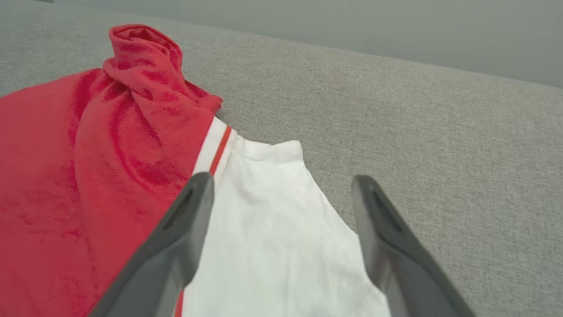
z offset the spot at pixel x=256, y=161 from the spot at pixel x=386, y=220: 14.0 centimeters
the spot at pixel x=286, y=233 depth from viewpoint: 20.3 centimeters
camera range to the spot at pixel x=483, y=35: 48.6 centimeters
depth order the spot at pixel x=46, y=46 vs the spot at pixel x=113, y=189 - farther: the spot at pixel x=46, y=46
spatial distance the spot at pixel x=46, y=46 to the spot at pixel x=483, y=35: 54.3 centimeters
